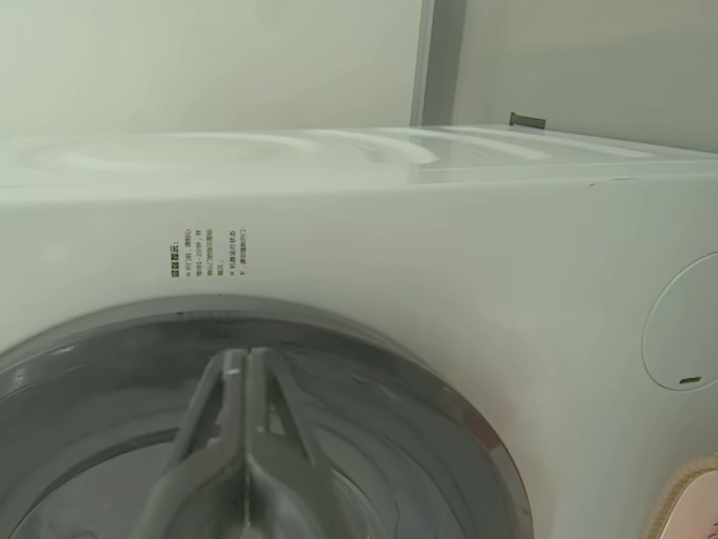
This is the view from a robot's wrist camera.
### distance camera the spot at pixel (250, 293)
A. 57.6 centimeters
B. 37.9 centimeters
B

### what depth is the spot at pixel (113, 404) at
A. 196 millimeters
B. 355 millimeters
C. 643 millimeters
B

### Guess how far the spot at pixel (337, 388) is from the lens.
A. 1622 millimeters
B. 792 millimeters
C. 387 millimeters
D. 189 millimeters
C

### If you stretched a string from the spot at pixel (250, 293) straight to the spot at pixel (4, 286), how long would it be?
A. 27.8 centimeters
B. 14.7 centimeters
B

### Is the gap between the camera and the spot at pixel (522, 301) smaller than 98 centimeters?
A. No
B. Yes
B

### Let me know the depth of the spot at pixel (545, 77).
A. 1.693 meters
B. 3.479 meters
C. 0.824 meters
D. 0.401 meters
C

